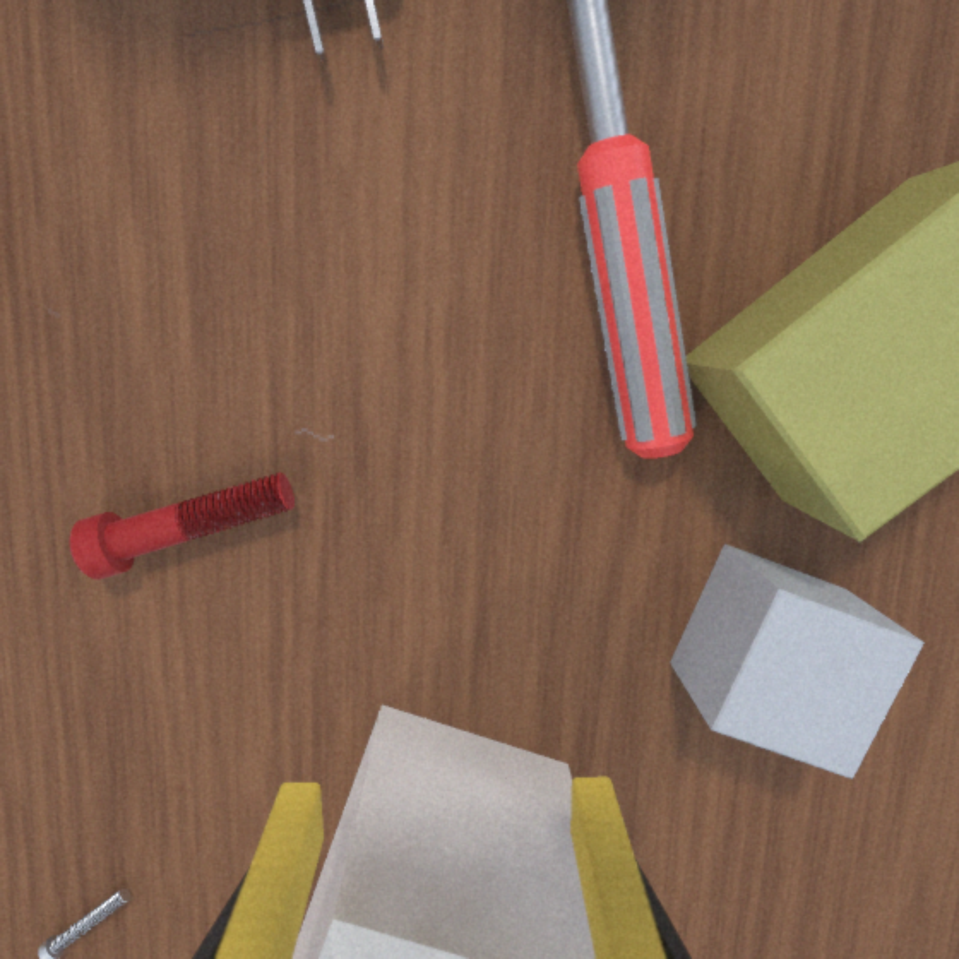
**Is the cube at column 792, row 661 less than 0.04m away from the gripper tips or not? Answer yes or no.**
no

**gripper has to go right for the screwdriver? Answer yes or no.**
yes

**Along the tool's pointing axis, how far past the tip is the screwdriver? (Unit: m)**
0.056m

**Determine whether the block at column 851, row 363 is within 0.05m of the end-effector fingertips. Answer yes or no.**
no

